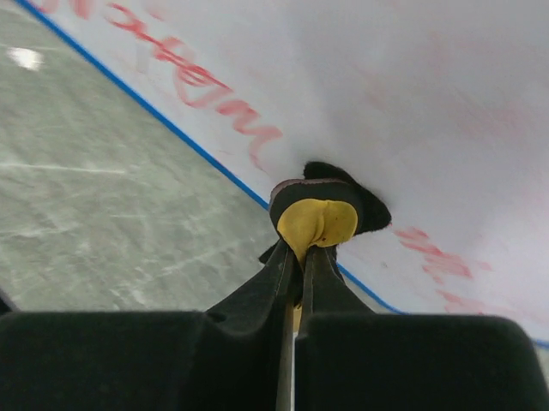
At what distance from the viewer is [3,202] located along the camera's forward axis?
0.619 feet

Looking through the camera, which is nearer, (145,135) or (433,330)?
(433,330)

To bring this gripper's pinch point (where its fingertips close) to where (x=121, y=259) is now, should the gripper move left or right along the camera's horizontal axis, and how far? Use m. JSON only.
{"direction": "left", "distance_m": 0.093}

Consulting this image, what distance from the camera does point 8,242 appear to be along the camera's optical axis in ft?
0.650

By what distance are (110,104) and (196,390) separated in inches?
6.48

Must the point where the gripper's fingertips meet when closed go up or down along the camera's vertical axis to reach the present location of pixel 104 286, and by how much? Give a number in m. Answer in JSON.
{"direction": "down", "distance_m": 0.027}

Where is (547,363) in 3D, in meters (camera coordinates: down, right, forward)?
(0.143, 0.245, 0.306)

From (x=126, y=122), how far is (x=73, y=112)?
0.021 m

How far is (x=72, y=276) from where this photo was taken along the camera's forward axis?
0.691ft

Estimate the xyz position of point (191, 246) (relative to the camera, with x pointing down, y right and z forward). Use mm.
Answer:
(22, -45, 210)

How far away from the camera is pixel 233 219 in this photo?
20.5 cm

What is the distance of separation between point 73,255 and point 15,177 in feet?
0.153

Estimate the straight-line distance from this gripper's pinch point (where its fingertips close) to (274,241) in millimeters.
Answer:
66

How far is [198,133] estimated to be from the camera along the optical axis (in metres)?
0.175

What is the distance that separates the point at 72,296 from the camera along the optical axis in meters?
0.217

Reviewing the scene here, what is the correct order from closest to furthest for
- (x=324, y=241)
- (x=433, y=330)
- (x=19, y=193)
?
(x=433, y=330), (x=324, y=241), (x=19, y=193)

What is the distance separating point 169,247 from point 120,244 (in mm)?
24

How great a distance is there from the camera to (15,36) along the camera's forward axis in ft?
0.518

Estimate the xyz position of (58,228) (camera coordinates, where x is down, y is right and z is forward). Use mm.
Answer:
(11, -106, 197)

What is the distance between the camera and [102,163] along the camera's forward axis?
184 mm

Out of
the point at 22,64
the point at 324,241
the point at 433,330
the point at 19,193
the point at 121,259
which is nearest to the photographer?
the point at 433,330

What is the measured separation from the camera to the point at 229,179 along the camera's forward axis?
194 mm

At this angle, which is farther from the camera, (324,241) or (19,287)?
(19,287)

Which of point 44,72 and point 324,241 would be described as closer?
point 324,241

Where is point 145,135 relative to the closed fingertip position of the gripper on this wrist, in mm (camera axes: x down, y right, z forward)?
(-50, -71, 31)

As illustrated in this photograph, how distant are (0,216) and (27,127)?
48mm
